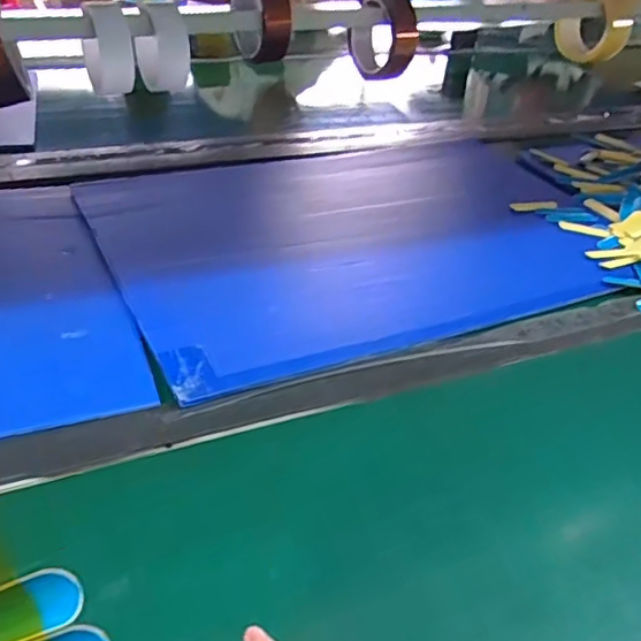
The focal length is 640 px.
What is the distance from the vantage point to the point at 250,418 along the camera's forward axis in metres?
0.453

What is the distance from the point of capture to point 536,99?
88.37 inches

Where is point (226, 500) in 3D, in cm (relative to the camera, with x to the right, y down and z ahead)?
(-5.8, 10.9, 39.4)

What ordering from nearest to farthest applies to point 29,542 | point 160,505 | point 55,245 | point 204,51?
point 29,542, point 160,505, point 55,245, point 204,51

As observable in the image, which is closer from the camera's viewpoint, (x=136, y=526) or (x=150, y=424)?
(x=136, y=526)

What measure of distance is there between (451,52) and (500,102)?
81.9 cm

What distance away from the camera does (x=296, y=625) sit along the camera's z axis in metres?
0.341

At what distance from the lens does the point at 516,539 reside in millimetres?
387

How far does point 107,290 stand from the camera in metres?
0.566

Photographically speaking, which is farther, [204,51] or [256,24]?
[204,51]

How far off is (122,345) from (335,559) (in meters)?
0.243

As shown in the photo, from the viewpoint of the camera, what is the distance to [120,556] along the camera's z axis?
35.4cm

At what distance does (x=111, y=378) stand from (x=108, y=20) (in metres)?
0.346

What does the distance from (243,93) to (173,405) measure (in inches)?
63.40

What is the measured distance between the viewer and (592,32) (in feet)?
3.225

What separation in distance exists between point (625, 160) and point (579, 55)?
0.179 m

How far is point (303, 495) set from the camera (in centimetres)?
39.5

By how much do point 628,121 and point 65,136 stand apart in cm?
104.7

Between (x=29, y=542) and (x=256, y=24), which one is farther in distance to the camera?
(x=256, y=24)

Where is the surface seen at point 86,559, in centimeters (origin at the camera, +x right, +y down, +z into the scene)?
(-12.6, 12.9, 34.7)

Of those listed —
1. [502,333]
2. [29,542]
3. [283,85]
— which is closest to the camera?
[29,542]

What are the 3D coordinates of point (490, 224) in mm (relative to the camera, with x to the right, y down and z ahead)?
(199, -112, 757)

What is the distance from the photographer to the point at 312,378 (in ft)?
1.602
